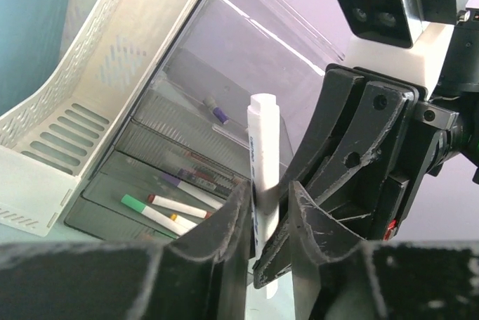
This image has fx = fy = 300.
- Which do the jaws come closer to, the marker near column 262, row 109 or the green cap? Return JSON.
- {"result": "marker"}
